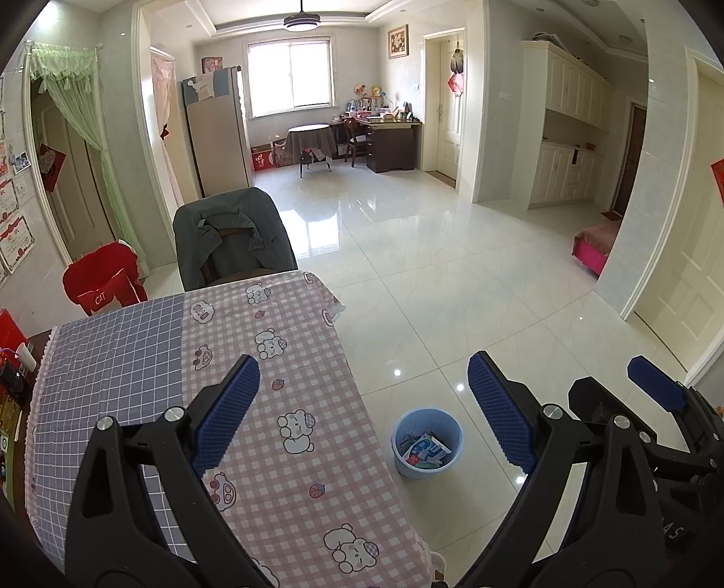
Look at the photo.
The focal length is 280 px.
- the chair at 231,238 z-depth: 4.0 feet
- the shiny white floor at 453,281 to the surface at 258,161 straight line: 12.7 feet
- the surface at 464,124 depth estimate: 8.8 feet
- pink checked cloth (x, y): 294,407
